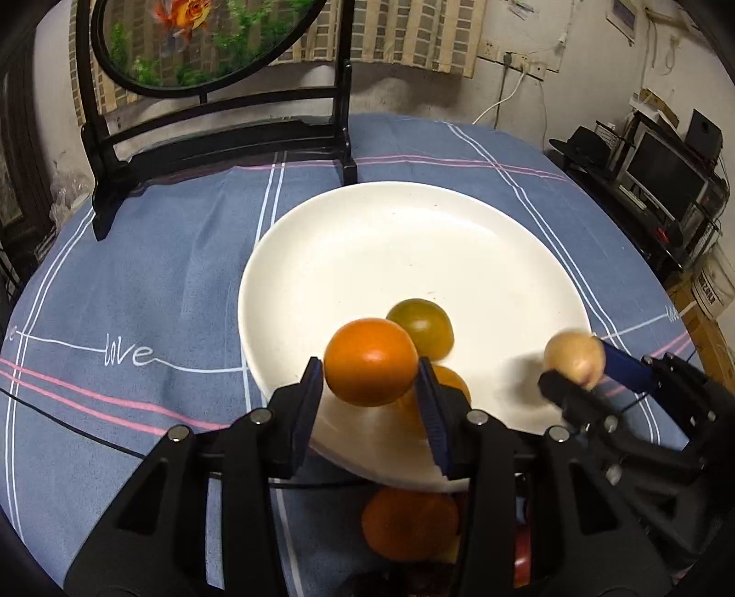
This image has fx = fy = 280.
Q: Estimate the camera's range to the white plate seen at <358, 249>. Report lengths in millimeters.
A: roughly 229 millimeters
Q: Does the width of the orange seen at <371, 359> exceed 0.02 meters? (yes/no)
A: yes
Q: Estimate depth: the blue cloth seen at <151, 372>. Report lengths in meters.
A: roughly 0.139 meters
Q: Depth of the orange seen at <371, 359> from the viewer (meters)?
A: roughly 0.098 meters
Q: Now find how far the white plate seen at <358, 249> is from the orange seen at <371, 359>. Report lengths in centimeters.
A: roughly 14.4 centimeters
